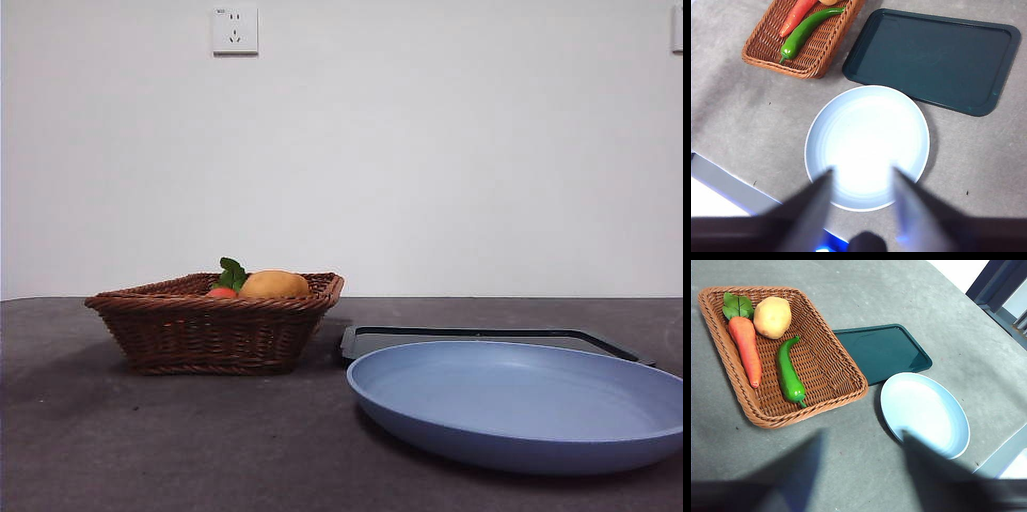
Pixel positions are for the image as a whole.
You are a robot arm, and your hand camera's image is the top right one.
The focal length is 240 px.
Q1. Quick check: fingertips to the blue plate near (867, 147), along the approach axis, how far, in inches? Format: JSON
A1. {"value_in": 9.3}

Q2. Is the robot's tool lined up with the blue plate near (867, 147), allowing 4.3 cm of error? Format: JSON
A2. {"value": false}

